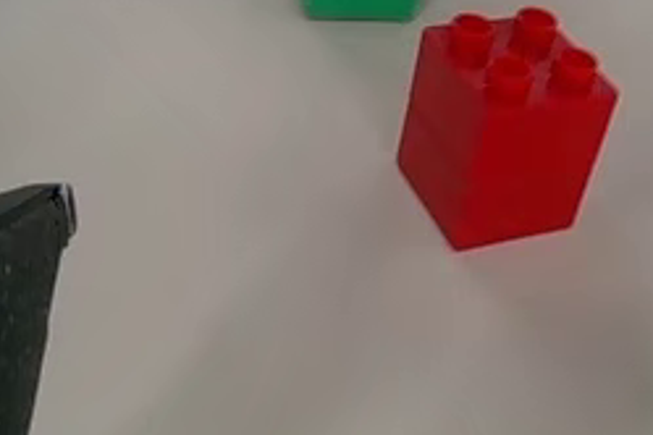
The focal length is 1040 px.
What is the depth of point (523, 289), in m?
0.214
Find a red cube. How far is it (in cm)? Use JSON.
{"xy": [512, 106], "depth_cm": 19.9}
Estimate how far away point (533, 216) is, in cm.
22.1
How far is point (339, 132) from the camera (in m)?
0.248
